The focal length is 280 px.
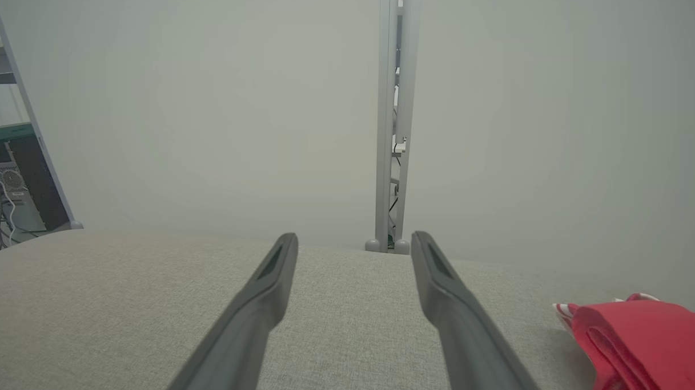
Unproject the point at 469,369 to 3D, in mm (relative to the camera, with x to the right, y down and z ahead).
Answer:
(26, 38, 60)

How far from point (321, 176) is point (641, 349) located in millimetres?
599

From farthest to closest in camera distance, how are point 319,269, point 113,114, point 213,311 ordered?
point 113,114
point 319,269
point 213,311

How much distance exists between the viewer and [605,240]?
61.3cm

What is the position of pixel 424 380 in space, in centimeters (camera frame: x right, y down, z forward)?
(6.3, 15.2, 22.9)

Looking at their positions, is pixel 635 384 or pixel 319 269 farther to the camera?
pixel 319 269

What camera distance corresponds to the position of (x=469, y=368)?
61mm

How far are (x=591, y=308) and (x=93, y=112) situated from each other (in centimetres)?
105.6

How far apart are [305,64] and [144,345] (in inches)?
22.21

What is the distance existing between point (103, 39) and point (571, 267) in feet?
4.090

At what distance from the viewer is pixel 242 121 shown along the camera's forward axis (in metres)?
0.680

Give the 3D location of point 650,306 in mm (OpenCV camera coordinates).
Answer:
(264, 97, 232)

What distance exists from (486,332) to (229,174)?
0.753 metres

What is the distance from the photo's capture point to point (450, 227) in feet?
2.260

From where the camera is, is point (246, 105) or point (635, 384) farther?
point (246, 105)

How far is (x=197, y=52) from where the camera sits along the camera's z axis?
0.639m

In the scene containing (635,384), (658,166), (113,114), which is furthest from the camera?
(113,114)

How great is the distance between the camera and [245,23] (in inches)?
23.61

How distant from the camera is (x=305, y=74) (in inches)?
24.52

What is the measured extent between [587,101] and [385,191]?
1.452 feet

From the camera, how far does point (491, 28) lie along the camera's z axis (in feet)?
1.740

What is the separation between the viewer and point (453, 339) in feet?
0.229

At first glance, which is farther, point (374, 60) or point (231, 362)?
point (374, 60)
